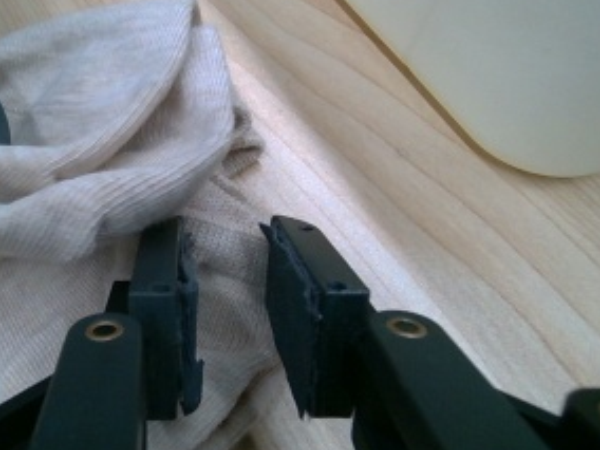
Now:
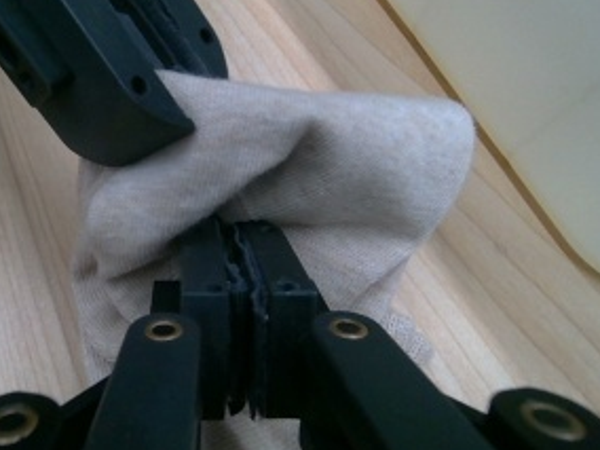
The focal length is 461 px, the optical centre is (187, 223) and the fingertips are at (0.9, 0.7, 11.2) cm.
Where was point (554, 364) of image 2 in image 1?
[457, 257]
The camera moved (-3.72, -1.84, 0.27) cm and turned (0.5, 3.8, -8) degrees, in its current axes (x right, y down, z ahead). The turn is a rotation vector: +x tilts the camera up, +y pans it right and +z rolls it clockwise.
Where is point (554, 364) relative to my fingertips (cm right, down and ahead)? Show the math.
Match in image 1: (457, 257)
Lens distortion: small
Corrected for the turn = (457, 257) rotated by (-0.5, -3.8, 8) degrees = (410, 294)
Disparity in x = 410 - 554 = -144 px
Pixels from centre = 410 - 187 = 223 px
Depth = (focal length * move right - pixels from centre * move ahead) / disparity = (461 * (-3.72) - 223 * 0.27) / (-144) = (-1714.92 - 60.21) / (-144) = -1775.13 / (-144) = 12.3 cm
Right of the camera = (x - centre x) * depth / focal length = (554 - 187) * 12.3 / 461 = 9.8 cm
Down from the camera = (y - centre y) * depth / focal length = (364 - 223) * 12.3 / 461 = 3.8 cm
Offset = (right, down, depth) - fingertips = (9.8, 3.8, 12.3) - (0.9, 0.7, 11.2) = (8.9, 3.1, 1.1) cm
Would the fingertips close on that exact spot? no
